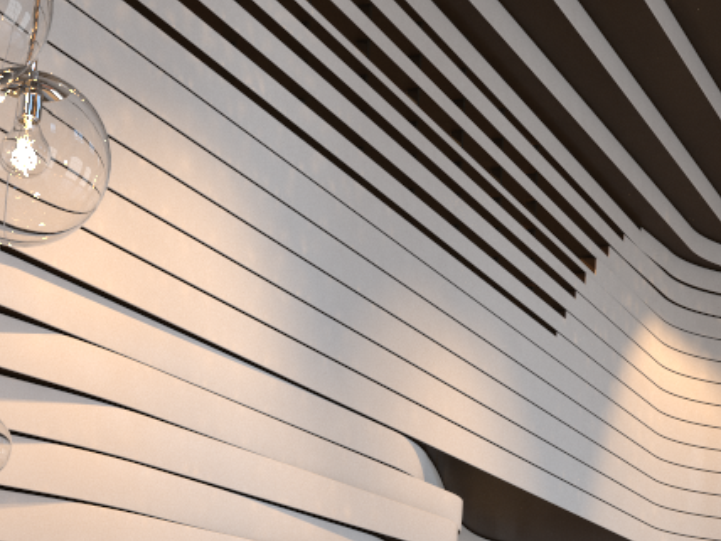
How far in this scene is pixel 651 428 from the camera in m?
11.4

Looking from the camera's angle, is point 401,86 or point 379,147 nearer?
point 379,147

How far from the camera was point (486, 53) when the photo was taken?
868 centimetres

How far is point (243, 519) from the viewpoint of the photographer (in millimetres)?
5797

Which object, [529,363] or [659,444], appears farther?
[659,444]

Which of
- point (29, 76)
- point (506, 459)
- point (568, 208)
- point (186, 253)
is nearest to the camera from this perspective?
point (29, 76)

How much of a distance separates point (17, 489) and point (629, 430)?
22.1 ft

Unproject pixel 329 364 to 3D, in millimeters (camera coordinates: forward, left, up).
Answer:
(6587, 138, -417)

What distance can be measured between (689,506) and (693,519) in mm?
109

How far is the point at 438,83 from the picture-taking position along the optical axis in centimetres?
821

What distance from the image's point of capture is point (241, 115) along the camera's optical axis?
6.03 metres

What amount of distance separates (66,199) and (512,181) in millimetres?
7761

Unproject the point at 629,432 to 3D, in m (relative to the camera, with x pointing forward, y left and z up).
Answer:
(10.80, -1.93, -1.17)

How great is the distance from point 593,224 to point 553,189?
76 cm

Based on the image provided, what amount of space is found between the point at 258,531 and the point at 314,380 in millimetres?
823

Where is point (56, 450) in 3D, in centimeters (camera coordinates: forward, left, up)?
(488, 102, -60)

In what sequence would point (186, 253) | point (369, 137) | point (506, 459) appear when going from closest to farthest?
1. point (186, 253)
2. point (369, 137)
3. point (506, 459)

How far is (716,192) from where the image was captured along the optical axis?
11582mm

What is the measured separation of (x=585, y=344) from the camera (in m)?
9.96

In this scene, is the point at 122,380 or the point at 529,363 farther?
the point at 529,363

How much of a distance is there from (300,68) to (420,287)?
1.50m

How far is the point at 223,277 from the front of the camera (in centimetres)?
581

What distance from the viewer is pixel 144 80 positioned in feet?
17.8
